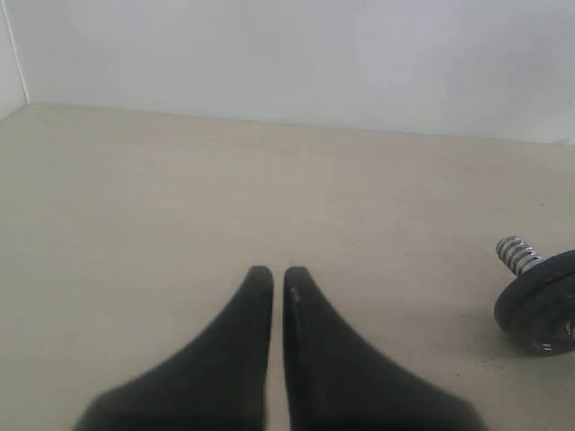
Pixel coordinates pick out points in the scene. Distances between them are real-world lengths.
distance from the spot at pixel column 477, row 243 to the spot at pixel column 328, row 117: 0.314 m
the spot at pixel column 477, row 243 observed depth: 0.452 m
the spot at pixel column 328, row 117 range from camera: 0.683 m
